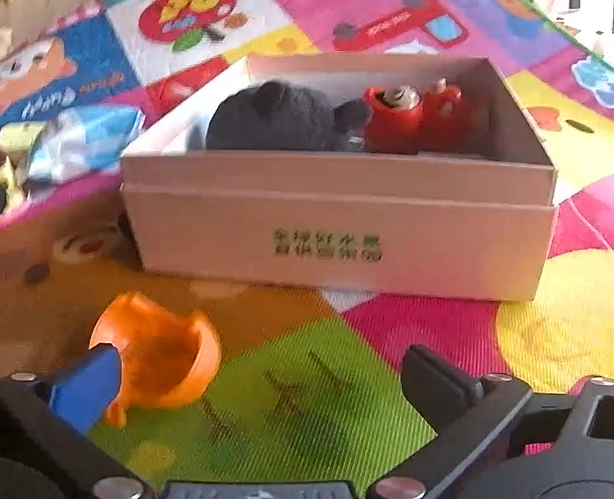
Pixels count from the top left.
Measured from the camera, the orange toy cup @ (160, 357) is 18 centimetres away.
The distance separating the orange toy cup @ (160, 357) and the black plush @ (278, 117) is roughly 14 centimetres.
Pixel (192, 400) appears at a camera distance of 17 centimetres.
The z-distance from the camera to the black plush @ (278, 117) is 26 centimetres.
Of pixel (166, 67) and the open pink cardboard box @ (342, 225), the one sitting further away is pixel (166, 67).
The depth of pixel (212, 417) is 17 centimetres.
